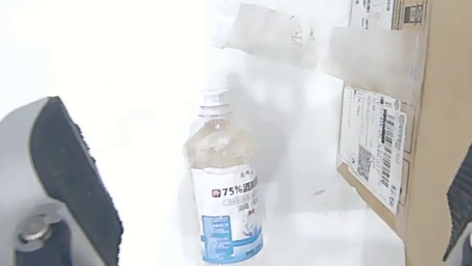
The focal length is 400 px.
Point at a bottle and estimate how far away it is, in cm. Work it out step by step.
Pixel: (220, 148)
Edge pixels: (193, 191), (256, 182)
Size in pixels = √((256 - 193)² + (191 - 182)²) = 64 px
Actual size ≈ 5.7 cm
Distance = focal length · actual size / size in pixels = 400 · 5.7 / 64 = 35.6 cm
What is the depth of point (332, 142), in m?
0.422
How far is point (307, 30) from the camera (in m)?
0.393
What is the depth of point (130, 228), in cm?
40.5
